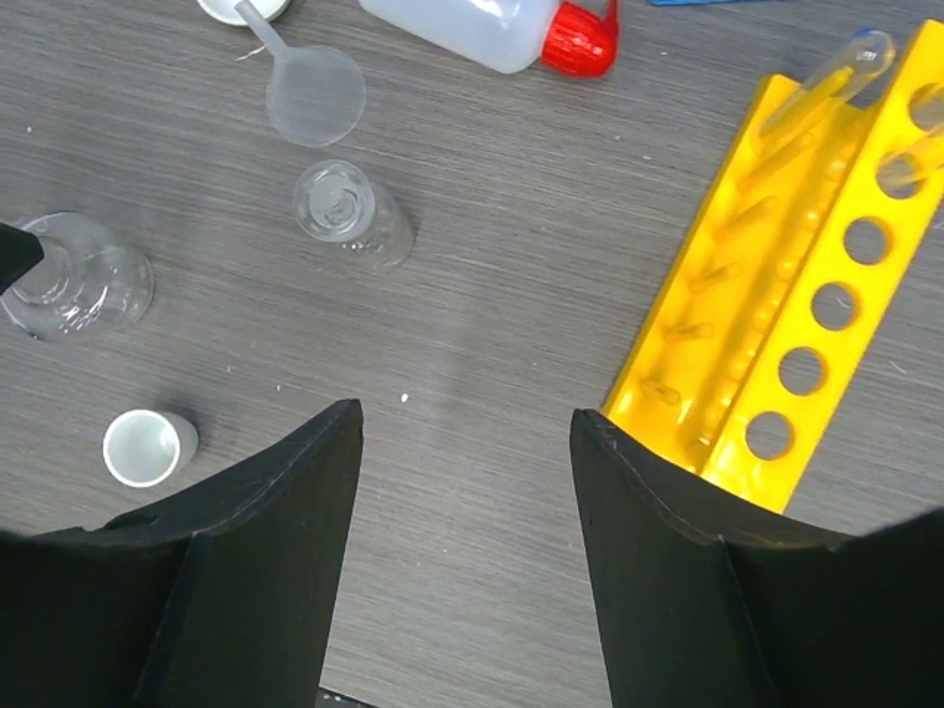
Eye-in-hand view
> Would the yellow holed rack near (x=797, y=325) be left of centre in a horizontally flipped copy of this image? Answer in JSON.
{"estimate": "yes"}
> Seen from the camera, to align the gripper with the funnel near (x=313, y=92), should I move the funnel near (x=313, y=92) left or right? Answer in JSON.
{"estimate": "right"}
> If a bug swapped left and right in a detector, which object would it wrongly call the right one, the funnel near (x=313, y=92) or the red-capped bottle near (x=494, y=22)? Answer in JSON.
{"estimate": "the funnel"}
